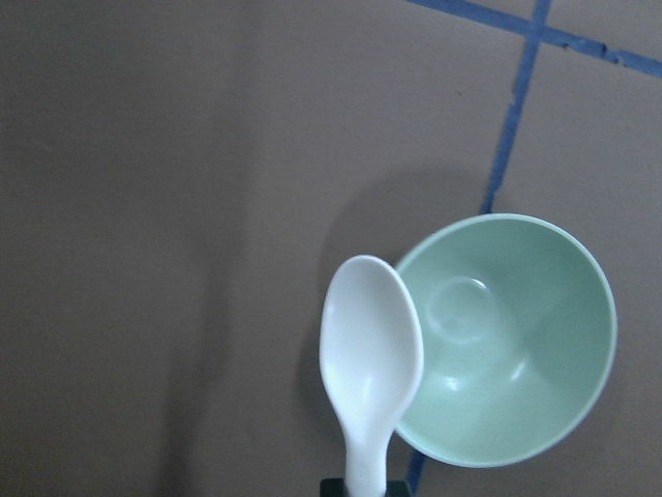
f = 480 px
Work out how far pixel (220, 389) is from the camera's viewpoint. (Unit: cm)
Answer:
About 30.1 centimeters
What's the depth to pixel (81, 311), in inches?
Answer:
About 11.3 inches
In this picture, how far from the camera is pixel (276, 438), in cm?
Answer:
About 30.7 centimeters
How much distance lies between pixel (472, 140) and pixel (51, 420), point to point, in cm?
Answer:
About 31.3 centimeters
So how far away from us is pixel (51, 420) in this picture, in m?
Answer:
About 0.292 meters
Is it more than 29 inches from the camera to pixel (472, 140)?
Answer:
No
